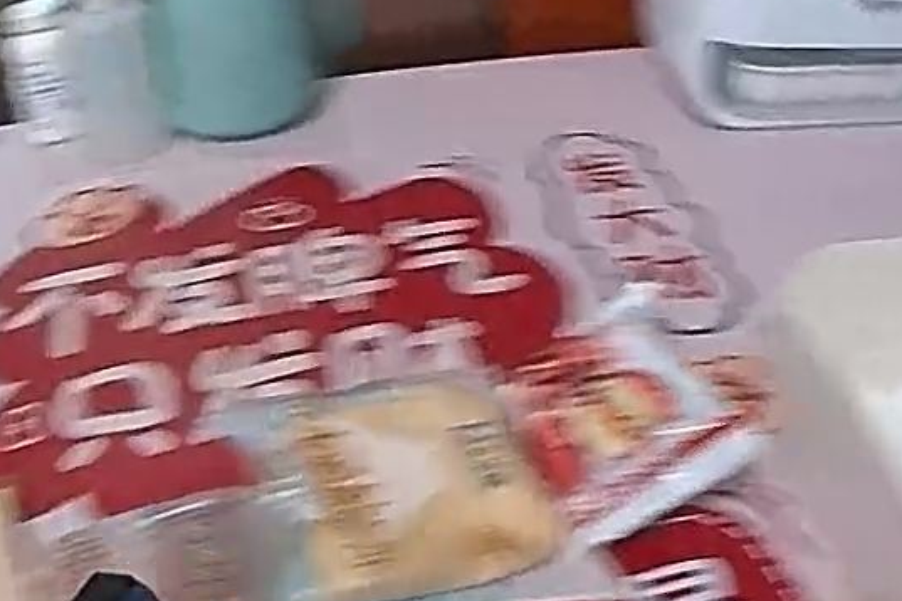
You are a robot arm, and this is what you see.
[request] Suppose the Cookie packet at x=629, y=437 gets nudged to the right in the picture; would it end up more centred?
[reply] no
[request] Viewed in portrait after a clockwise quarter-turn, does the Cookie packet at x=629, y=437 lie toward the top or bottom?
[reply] bottom
